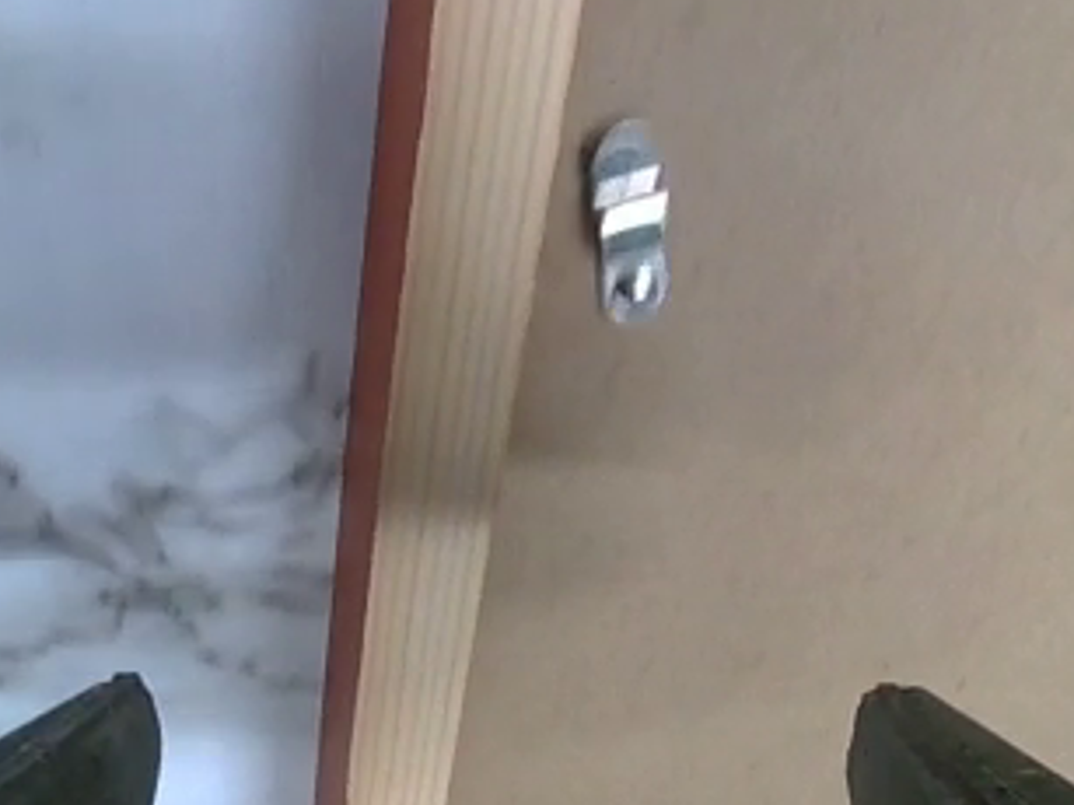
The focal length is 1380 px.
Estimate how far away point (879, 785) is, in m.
0.139
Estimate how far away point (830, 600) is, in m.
0.211
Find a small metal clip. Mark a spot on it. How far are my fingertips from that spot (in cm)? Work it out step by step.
Where the fingertips would meet: at (510, 721), depth ≈ 14.9 cm
Small metal clip: at (624, 162), depth ≈ 15.5 cm
Ahead = object depth − fingertip depth = 15.5 − 14.9 = 0.6 cm
Right of the fingertips ≈ 1.3 cm
Down from the fingertips ≈ -6.2 cm
Straight-line distance = √(ahead² + right² + down²) = √(0.6² + 1.3² + (-6.2)²) = 6.4 cm
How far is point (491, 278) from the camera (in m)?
0.143
